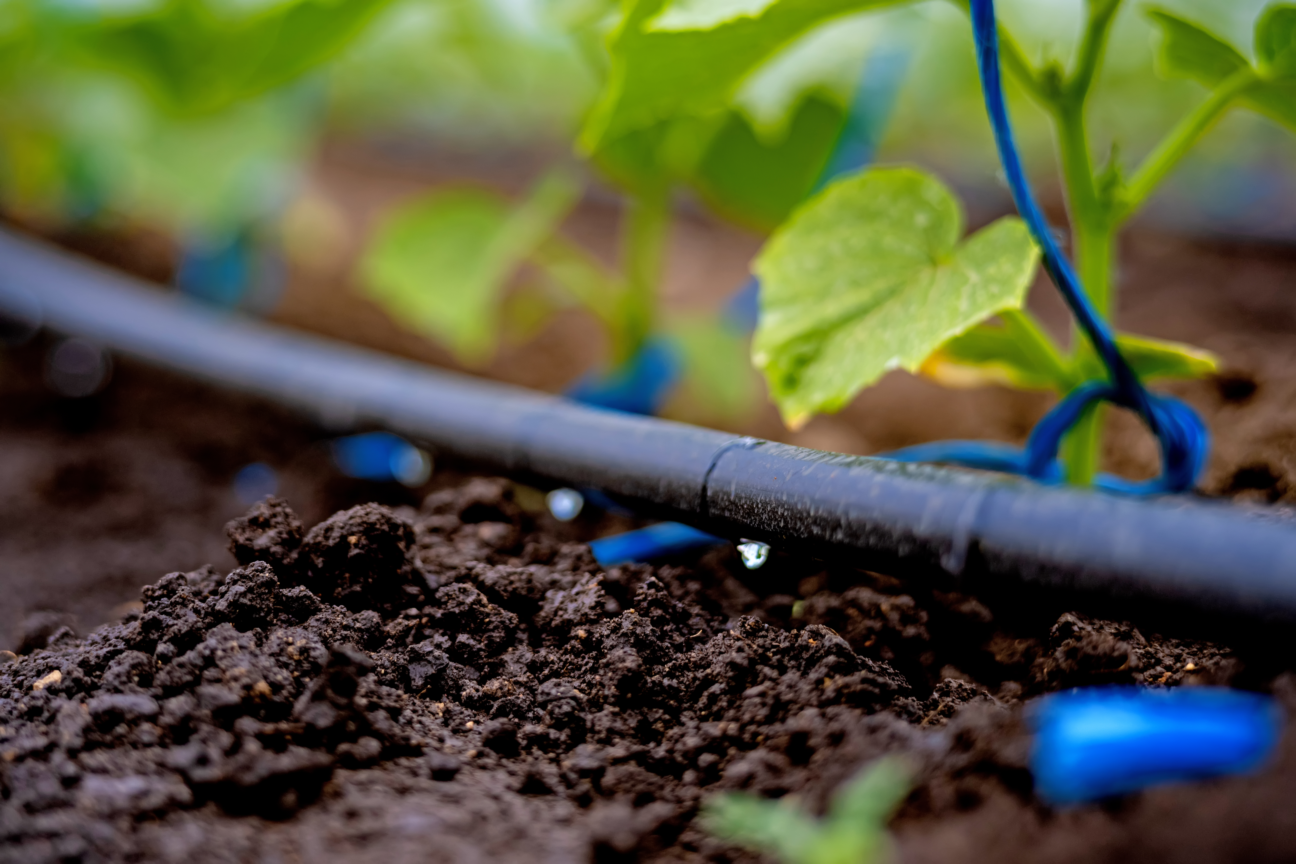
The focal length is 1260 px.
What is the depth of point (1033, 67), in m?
0.262
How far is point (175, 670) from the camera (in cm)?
21.4
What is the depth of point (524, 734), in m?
0.216
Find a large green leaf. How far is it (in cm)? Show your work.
Location: (876, 285)
Opposite edges: (754, 355), (1014, 218)
Size in pixels = √((1014 − 754)² + (355 − 218)²) = 294 px
Real size ≈ 6.0 cm
Distance from the camera = focal length × real size ÷ size in pixels = 1260 × 6.0 ÷ 294 = 25.7 cm
